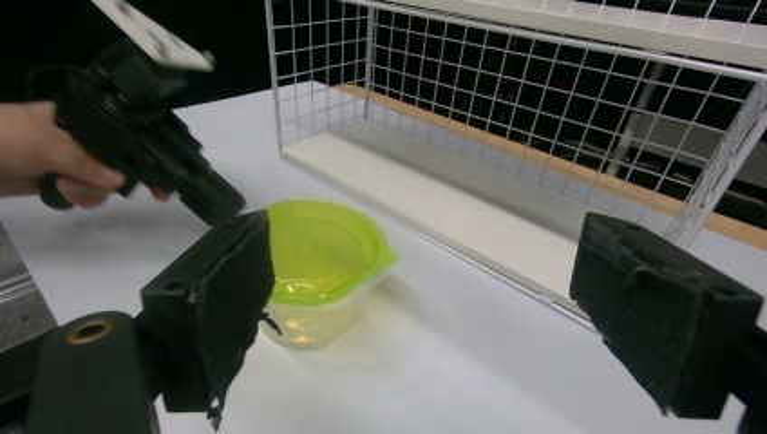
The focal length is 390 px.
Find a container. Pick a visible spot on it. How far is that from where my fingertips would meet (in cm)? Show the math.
Where the fingertips would meet: pixel (413, 239), depth ~ 11.2 cm
Container: pixel (333, 255), depth ~ 25.4 cm
Forward = object depth - fingertip depth = 25.4 - 11.2 = 14.2 cm
Right of the fingertips ~ -4.0 cm
Down from the fingertips ~ 1.9 cm
Total distance = sqrt(forward**2 + right**2 + down**2) = sqrt(14.2**2 + (-4.0)**2 + 1.9**2) = 14.9 cm
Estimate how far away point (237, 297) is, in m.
0.077
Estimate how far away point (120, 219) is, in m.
0.360
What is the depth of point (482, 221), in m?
0.376
